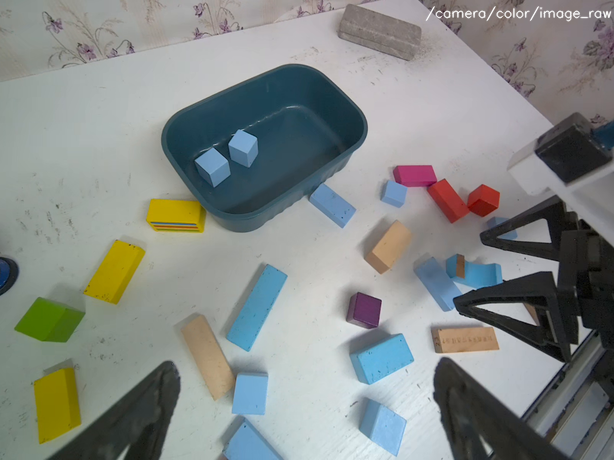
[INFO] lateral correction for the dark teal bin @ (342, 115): 2.0 in to the right.
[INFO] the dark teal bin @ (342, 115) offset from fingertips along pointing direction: 13.7 in.
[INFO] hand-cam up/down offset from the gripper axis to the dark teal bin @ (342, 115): 2.0 in up.
